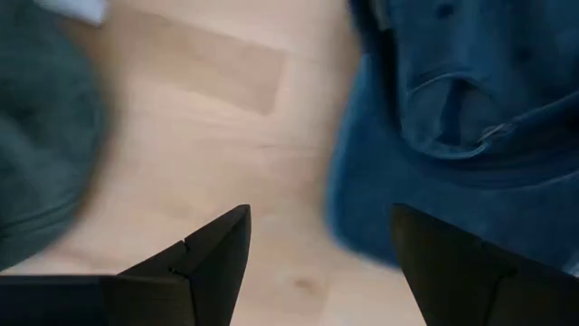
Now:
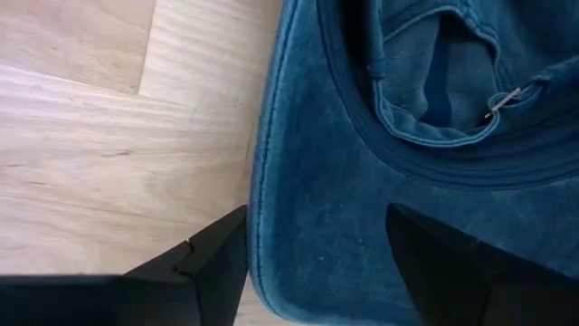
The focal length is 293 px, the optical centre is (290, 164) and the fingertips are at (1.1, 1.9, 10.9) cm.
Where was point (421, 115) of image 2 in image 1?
[437, 136]
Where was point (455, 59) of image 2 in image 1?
[467, 101]
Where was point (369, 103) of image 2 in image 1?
[398, 130]
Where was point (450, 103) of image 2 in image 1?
[460, 129]
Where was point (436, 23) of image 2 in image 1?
[449, 82]
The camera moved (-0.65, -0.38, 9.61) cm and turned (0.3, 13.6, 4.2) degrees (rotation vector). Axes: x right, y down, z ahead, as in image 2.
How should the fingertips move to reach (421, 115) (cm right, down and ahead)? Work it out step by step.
In image 1: (437, 136)
Lens distortion: small
Corrected for the turn = (437, 136) rotated by (-0.3, -13.6, -4.2) degrees = (356, 132)
Disparity in x = 356 - 421 = -65 px
Pixels from centre = 356 - 290 = 66 px
Depth = (focal length × move right - pixels from centre × move ahead) / disparity = (293 × (-0.65) - 66 × 9.61) / (-65) = (-190.45 - 634.26) / (-65) = -824.71 / (-65) = 12.7 cm
Right of the camera = (x - centre x) × depth / focal length = (421 - 290) × 12.7 / 293 = 5.7 cm
Down from the camera = (y - centre y) × depth / focal length = (115 - 164) × 12.7 / 293 = -2.1 cm
From the fingertips = (right, down, depth) - fingertips = (5.7, -2.1, 12.7) - (1.1, 1.9, 10.9) = (4.6, -4.0, 1.8) cm
If I closed now, would that point be between the fingertips? no
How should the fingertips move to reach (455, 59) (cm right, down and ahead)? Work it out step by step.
In image 1: (467, 101)
Lens distortion: small
Corrected for the turn = (467, 101) rotated by (-0.3, -13.6, -4.2) degrees = (378, 100)
Disparity in x = 378 - 455 = -77 px
Pixels from centre = 378 - 290 = 88 px
Depth = (focal length × move right - pixels from centre × move ahead) / disparity = (293 × (-0.65) - 88 × 9.61) / (-77) = (-190.45 - 845.68) / (-77) = -1036.13 / (-77) = 13.5 cm
Right of the camera = (x - centre x) × depth / focal length = (455 - 290) × 13.5 / 293 = 7.6 cm
Down from the camera = (y - centre y) × depth / focal length = (59 - 164) × 13.5 / 293 = -4.8 cm
From the fingertips = (right, down, depth) - fingertips = (7.6, -4.8, 13.5) - (1.1, 1.9, 10.9) = (6.5, -6.7, 2.6) cm
If I closed now, would that point be between the fingertips? no
